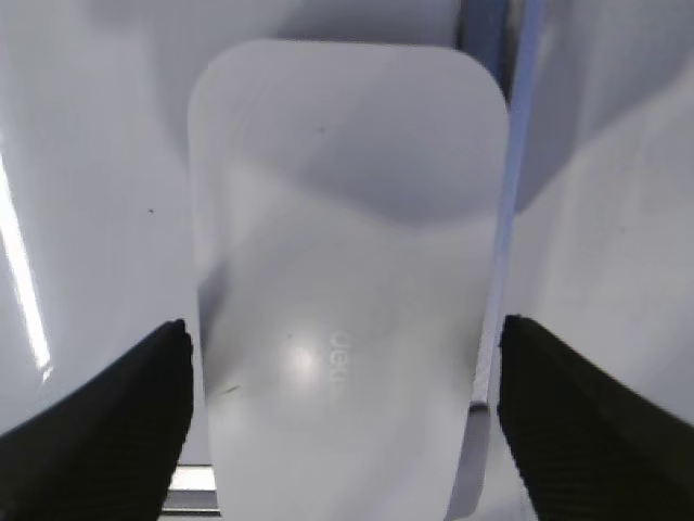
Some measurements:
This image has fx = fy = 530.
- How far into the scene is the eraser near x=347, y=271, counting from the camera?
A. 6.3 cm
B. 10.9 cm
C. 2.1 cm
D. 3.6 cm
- B
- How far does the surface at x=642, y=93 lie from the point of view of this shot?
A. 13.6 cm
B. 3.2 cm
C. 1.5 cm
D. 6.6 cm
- A
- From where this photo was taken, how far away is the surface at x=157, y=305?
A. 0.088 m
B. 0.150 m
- B
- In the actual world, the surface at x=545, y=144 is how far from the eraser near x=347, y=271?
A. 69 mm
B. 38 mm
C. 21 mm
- A
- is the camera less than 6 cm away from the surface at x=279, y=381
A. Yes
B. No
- B
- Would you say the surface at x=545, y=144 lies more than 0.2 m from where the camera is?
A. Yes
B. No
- B
